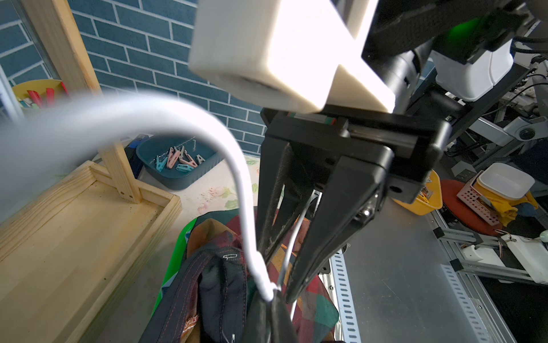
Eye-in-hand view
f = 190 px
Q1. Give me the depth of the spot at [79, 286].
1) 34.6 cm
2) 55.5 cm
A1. 1

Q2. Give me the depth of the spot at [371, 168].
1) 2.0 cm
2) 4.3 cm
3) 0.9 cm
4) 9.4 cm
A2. 4

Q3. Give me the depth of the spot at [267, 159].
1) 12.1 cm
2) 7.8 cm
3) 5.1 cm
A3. 1

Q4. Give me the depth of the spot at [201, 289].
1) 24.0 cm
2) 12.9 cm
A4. 1

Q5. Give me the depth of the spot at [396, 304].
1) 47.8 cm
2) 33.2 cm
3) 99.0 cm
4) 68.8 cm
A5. 1

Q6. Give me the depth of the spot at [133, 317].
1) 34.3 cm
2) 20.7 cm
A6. 1

